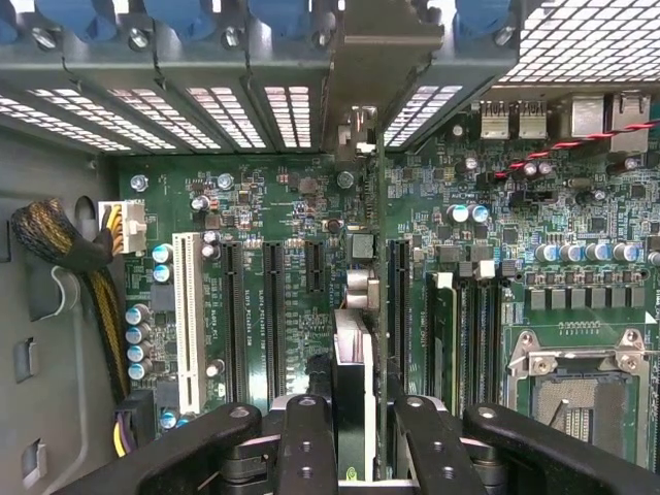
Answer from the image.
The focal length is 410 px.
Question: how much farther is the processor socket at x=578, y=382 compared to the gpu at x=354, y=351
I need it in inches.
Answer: 3.3 inches.

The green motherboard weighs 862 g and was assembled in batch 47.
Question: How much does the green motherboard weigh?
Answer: The green motherboard weighs 862 g.

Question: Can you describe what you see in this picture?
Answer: I see the inside of a computer case with a green motherboard, several expansion slots, cables and a processor socket, while my black gripper holds a circuit card edge-on above the board.

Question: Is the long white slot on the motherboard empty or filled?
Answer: It is empty.

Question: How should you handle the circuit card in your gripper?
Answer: Hold it gently by its edges and keep it straight, without pressing on its components.

